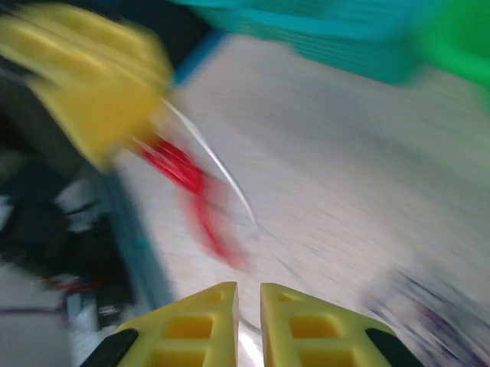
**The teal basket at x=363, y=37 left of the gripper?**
No

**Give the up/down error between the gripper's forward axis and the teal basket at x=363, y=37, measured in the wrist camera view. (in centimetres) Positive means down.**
-7.4

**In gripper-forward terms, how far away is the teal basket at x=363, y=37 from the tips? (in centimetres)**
20.0

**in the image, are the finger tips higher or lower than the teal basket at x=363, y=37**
Lower

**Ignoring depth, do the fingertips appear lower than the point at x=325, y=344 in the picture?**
No

